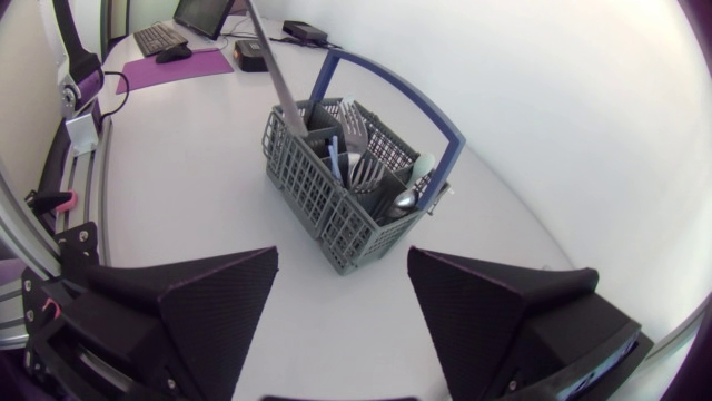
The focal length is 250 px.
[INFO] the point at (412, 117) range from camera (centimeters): 73
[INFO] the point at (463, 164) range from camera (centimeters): 63
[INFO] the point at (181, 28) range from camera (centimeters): 82
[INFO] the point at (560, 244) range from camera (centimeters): 54
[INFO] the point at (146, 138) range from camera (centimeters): 35
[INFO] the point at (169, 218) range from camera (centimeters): 28
